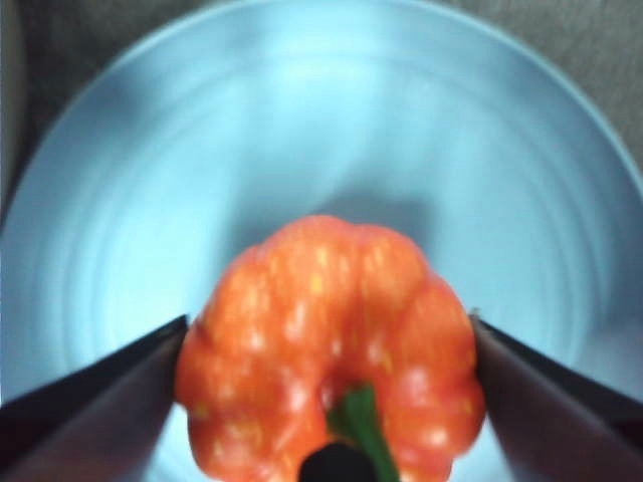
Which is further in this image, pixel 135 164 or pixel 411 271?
pixel 135 164

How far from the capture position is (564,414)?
8.8 centimetres

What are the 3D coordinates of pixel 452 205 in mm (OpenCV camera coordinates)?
(42, -12, 156)

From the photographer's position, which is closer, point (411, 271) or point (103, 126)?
point (411, 271)

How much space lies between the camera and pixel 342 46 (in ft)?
0.474

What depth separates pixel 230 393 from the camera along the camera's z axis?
101 mm

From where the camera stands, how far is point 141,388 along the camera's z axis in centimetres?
10.1

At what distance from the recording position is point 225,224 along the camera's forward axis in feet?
0.521

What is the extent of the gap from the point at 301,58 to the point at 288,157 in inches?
1.27

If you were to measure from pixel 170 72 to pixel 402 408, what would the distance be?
117mm

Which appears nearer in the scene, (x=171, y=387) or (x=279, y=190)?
(x=171, y=387)

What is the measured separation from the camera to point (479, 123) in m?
0.150

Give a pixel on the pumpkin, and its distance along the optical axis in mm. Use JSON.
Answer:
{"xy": [332, 346], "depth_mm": 102}

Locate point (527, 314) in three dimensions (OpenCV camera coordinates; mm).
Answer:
(68, 26, 157)

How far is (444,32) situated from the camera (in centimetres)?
13.6

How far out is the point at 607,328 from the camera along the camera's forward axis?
148 mm

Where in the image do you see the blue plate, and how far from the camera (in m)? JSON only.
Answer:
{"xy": [302, 132], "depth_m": 0.157}

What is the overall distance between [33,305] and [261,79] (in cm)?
10.3

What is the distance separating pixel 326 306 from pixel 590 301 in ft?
0.329
